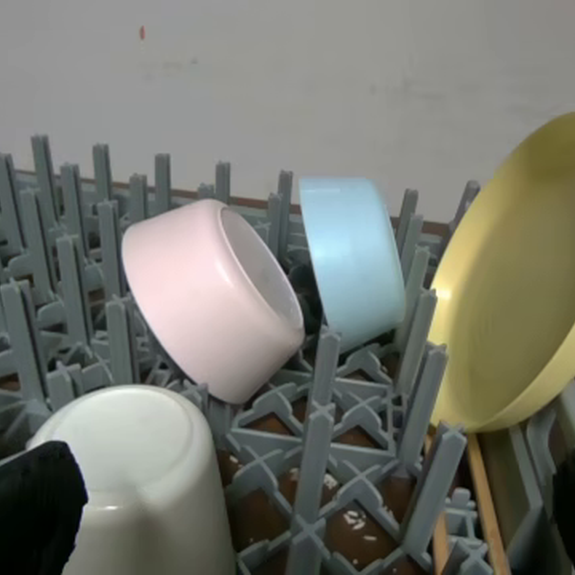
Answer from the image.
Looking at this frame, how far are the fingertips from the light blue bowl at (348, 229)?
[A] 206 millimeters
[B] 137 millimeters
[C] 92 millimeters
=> [A]
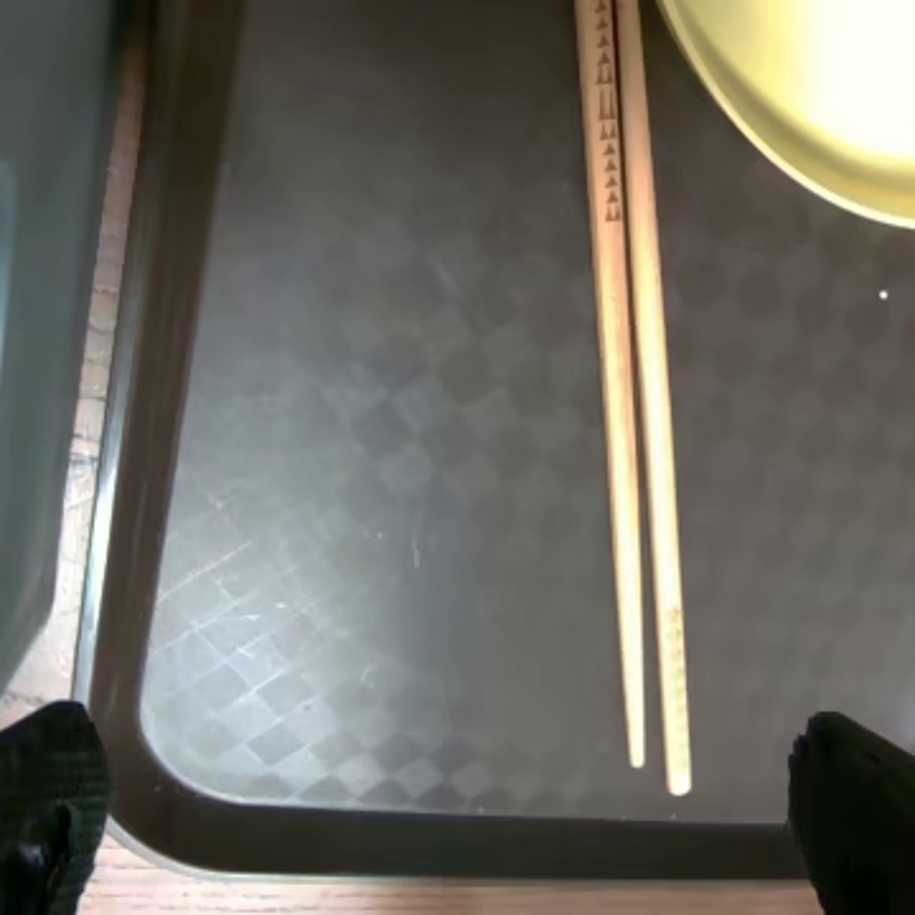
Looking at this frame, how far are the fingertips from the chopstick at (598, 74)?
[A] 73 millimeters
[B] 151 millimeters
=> [B]
